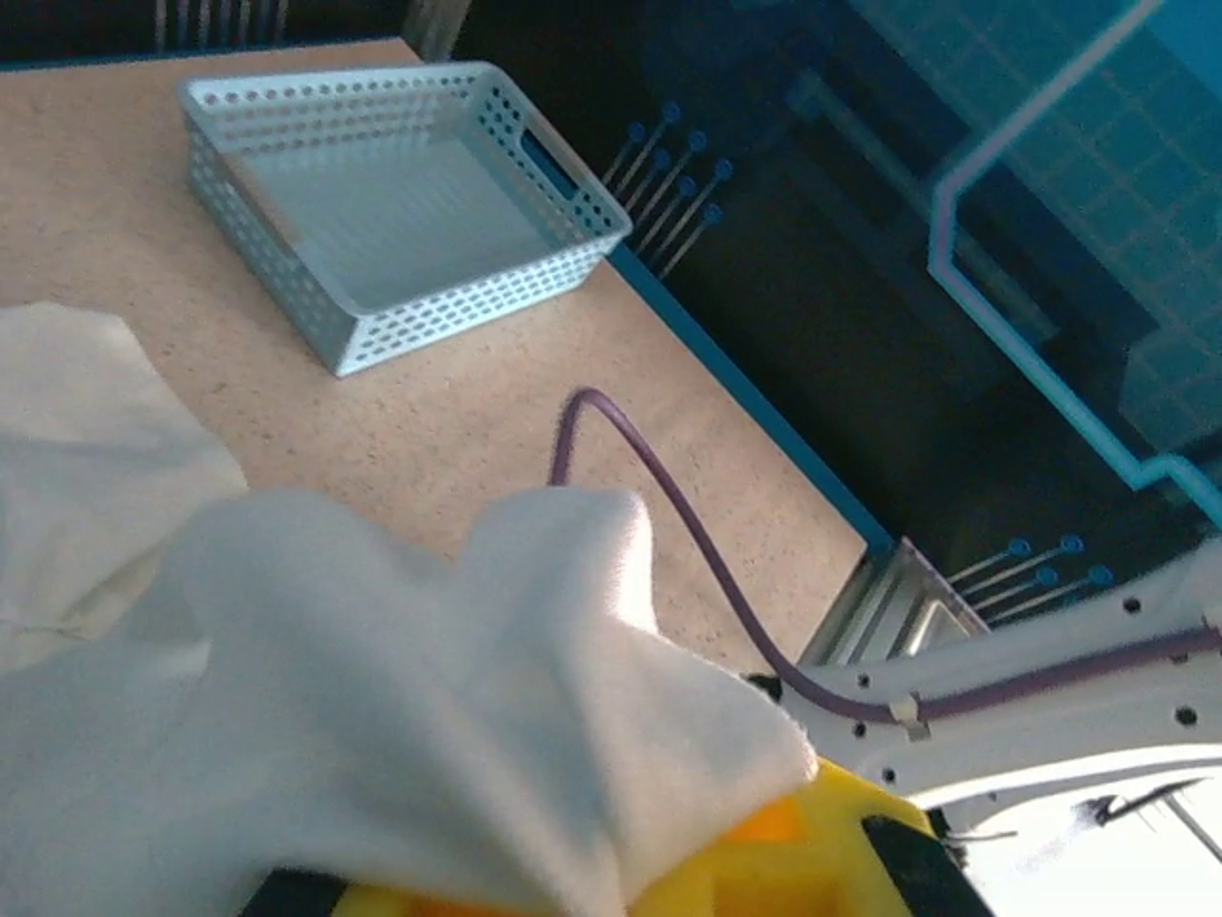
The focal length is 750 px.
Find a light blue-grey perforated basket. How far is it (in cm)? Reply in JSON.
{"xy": [409, 205], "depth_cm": 63.8}
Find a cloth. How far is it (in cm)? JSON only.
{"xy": [531, 744], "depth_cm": 7.5}
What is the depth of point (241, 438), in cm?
46.5
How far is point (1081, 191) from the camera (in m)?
0.542
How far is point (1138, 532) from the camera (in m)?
0.624
